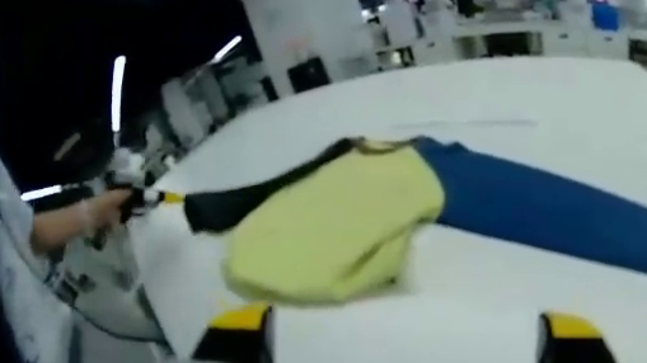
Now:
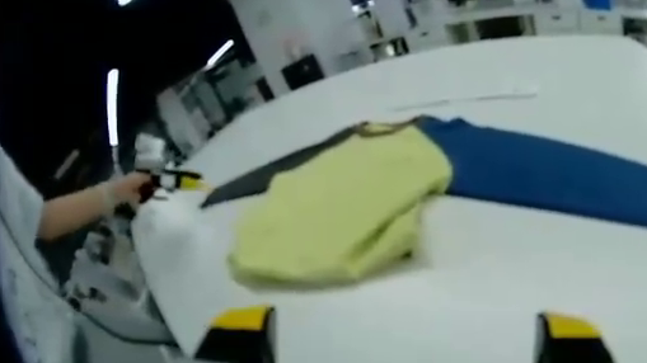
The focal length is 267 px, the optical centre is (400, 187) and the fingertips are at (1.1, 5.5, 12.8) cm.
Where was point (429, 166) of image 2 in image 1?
[422, 192]
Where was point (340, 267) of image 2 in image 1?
[329, 287]
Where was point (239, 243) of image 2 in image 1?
[234, 251]
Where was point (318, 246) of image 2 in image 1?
[310, 263]
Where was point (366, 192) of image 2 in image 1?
[359, 213]
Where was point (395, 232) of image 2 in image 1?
[383, 257]
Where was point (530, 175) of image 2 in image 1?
[521, 209]
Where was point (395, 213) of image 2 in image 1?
[385, 239]
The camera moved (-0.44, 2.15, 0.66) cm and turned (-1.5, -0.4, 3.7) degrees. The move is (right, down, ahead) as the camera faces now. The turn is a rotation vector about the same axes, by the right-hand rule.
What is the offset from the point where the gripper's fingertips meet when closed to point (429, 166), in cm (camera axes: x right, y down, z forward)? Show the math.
Same point in image 1: (422, 192)
Lens distortion: small
Without the rotation = (422, 192) rotated by (1.5, 0.4, -3.7) degrees = (424, 184)
Shift in y = 184 - 166 = 18 px
Pixels from centre = 184 - 187 = -3 px
Depth = (focal length · move down - pixels from centre · move ahead) / shift = (267 · 2.15 - (-3) · 0.66) / 18 = (574.05 - (-1.98)) / 18 = 576.03 / 18 = 32.0 cm
Right of the camera = (x - centre x) · depth / focal length = (429 - 400) · 32.0 / 267 = 3.5 cm
Down from the camera = (y - centre y) · depth / focal length = (166 - 187) · 32.0 / 267 = -2.5 cm
From the fingertips = (right, down, depth) - fingertips = (3.5, -2.5, 32.0) - (1.1, 5.5, 12.8) = (2.4, -8.0, 19.2) cm
Between the fingers? no
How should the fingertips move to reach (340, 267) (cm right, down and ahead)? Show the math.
Same point in image 1: (329, 287)
Lens distortion: too large to triangulate
Depth ≈ 24.6 cm
Right of the camera ≈ -5.8 cm
Down from the camera ≈ 7.8 cm
From the fingertips = (right, down, depth) - fingertips = (-5.8, 7.8, 24.6) - (1.1, 5.5, 12.8) = (-6.9, 2.3, 11.8) cm
Between the fingers? no
